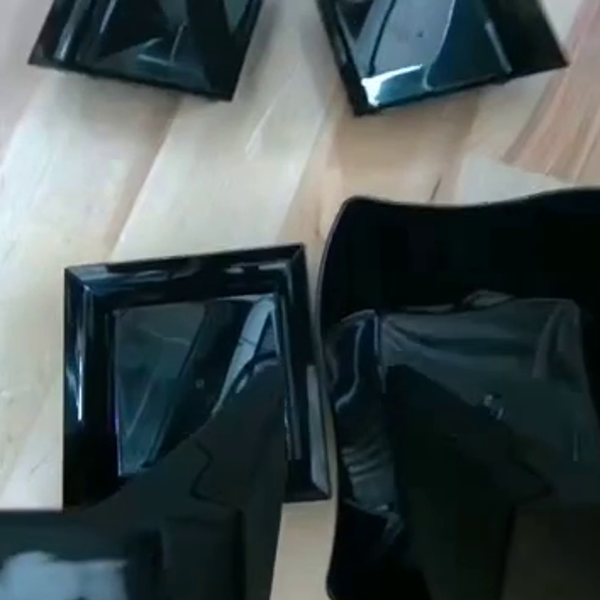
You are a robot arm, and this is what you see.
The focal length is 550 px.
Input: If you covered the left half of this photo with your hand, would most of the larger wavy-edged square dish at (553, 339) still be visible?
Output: yes
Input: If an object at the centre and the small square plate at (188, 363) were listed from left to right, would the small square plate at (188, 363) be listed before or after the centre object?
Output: before
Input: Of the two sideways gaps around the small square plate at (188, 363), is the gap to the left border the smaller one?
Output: yes
